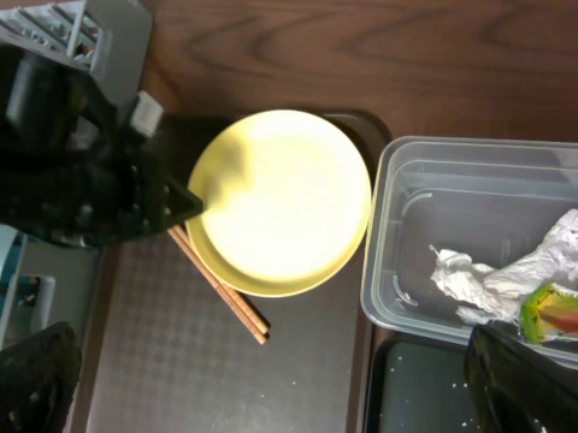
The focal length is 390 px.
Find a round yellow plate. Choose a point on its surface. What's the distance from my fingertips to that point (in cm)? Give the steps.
Where the fingertips would meet: at (266, 358), depth ≈ 9.5 cm
Round yellow plate: at (279, 179), depth ≈ 40.3 cm
Forward = object depth - fingertip depth = 40.3 - 9.5 = 30.8 cm
Right of the fingertips ≈ 1.3 cm
Down from the fingertips ≈ -7.1 cm
Total distance = √(forward² + right² + down²) = √(30.8² + 1.3² + (-7.1)²) = 31.6 cm
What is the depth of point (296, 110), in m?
0.414
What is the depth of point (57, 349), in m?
0.087
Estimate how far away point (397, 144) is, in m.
0.271
